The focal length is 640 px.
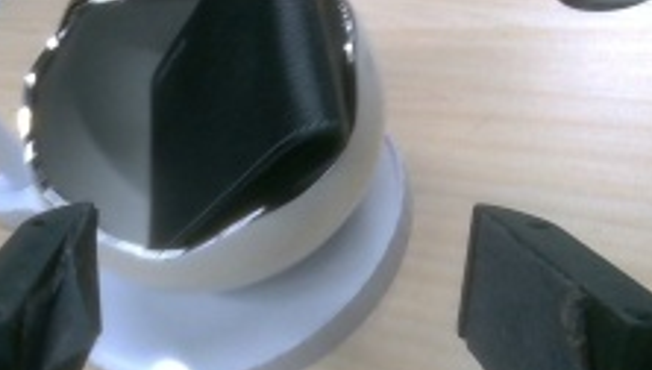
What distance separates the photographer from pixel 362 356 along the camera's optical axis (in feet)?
0.781

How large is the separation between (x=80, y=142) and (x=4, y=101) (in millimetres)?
274

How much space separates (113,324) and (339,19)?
156 mm

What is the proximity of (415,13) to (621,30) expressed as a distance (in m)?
0.103

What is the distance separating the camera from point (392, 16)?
37.6 centimetres

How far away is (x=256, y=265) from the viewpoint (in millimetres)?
214

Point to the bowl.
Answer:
[336,165]

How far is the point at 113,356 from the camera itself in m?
0.250

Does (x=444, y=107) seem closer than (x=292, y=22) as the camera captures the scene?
No

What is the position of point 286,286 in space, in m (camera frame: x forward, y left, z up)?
(0.251, 0.016, -0.040)

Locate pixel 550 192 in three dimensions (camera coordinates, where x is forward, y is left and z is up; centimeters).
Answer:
(26.6, -8.6, -0.3)

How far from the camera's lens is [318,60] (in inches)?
6.23

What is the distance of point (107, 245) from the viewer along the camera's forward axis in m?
0.211

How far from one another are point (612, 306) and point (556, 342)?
0.035ft

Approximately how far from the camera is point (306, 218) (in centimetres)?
20.9

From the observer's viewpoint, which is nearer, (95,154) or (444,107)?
(95,154)

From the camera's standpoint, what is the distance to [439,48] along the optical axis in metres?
0.344

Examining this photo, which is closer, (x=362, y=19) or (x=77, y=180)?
(x=77, y=180)
